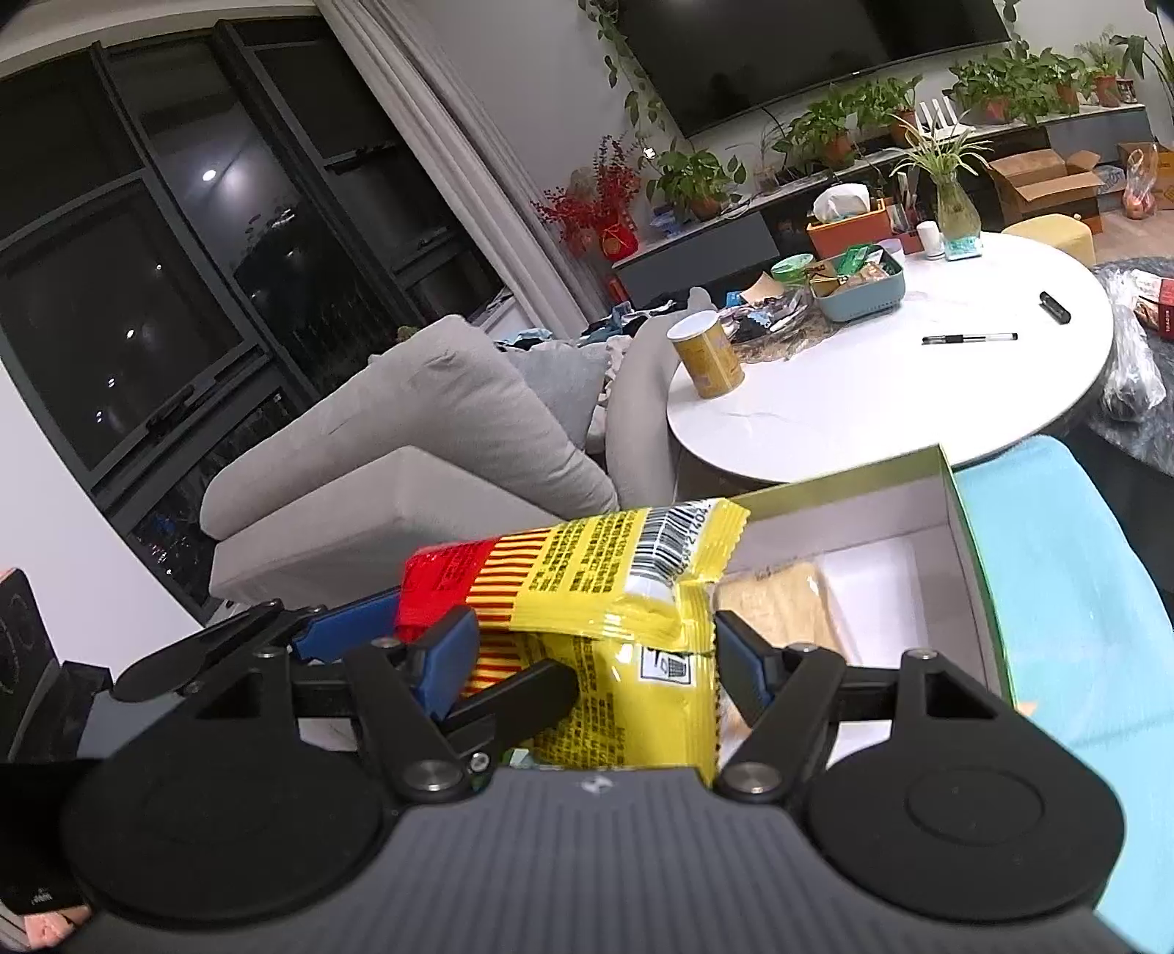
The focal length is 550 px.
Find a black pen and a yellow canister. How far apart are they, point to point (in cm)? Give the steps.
Black pen: at (1012, 336), depth ≈ 53.1 cm
Yellow canister: at (698, 339), depth ≈ 77.4 cm
Offset in the image plane ≈ 38.9 cm
Depth offset = 77.4 - 53.1 = 24.3 cm
Distance = sqrt(offset in the image plane^2 + depth offset^2) = sqrt(38.9^2 + 24.3^2) = 45.9 cm
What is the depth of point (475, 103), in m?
1.932
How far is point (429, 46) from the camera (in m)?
1.745
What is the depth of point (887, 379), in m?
0.624
